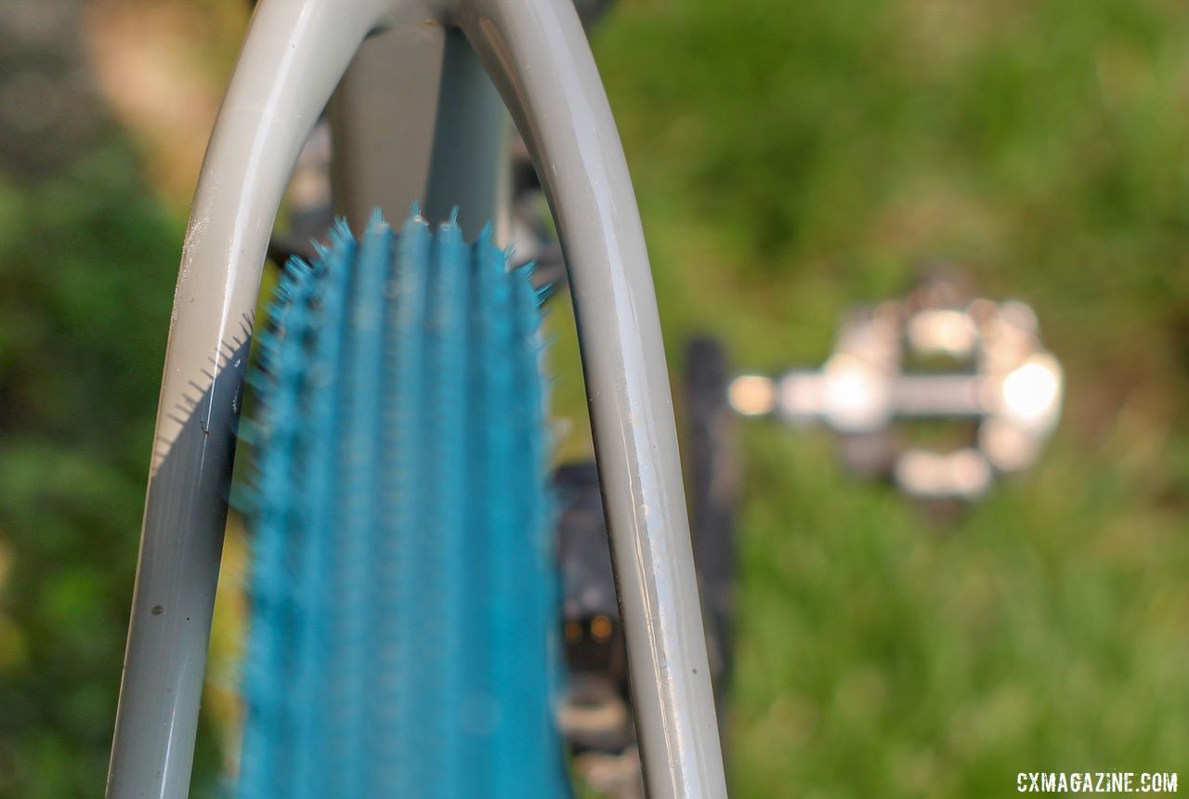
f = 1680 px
how long is the blurred bicycle component seen at (x=925, y=391) actually, not in the image
1: 3.5 inches
2: 1.6 inches
=> 1
What is the depth value of the blurred bicycle component seen at (x=925, y=391)?
1: 18.0 inches
2: 31.7 inches
=> 1
